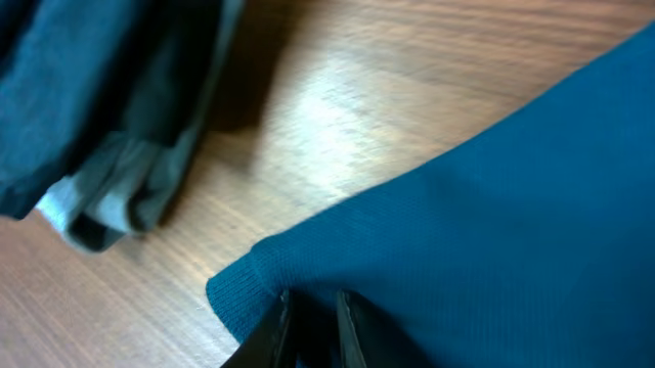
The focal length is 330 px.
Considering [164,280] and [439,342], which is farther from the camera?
[164,280]

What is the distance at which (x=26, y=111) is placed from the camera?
9.9cm

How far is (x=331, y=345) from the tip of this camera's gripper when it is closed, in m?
0.012

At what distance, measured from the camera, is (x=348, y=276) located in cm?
9.7

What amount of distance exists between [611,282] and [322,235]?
0.235 ft

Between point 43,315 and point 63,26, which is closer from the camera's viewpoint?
point 63,26

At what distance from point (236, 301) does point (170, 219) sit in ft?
0.178

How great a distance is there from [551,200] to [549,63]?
3.7 cm

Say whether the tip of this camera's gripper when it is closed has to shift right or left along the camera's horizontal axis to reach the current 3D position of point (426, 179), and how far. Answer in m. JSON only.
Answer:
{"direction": "right", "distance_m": 0.029}

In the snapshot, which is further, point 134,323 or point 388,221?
point 134,323

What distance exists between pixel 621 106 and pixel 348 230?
0.075 m

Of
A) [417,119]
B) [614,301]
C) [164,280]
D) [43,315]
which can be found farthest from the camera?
[43,315]

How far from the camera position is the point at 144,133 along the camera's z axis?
100 mm

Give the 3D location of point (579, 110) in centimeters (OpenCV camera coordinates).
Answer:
(6.4, -1.8, 8.2)

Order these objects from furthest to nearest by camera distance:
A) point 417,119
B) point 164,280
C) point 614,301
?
point 164,280
point 417,119
point 614,301

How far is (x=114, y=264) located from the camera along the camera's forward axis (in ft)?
0.470

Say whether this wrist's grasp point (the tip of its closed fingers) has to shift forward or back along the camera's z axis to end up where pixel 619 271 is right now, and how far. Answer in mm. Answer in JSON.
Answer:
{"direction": "back", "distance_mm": 20}

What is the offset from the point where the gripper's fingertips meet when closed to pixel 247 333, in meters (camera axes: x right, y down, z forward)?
(-0.022, 0.009, 0.002)

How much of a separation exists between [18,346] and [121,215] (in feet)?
0.367

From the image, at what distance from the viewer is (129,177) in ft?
0.390

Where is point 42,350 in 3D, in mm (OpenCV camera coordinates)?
(-133, 79, 155)

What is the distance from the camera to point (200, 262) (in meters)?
0.125

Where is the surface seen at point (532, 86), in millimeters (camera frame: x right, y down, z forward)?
(56, -26, 88)

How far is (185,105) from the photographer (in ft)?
0.340

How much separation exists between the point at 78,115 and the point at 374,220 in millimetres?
91

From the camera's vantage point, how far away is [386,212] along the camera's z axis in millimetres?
97

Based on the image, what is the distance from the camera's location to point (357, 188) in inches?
4.09
